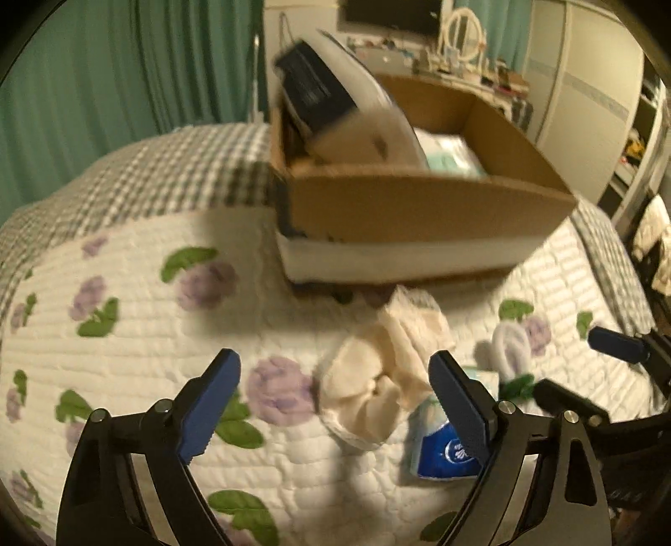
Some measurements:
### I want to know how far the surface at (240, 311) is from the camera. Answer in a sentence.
Its depth is about 17.2 cm.

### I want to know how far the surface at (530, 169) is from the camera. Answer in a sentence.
Its depth is about 17.0 cm.

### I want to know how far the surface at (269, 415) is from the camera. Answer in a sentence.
Its depth is about 13.4 cm.

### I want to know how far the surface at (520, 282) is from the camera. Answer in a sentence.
Its depth is about 21.0 cm.

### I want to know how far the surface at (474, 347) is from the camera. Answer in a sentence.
Its depth is about 17.7 cm.

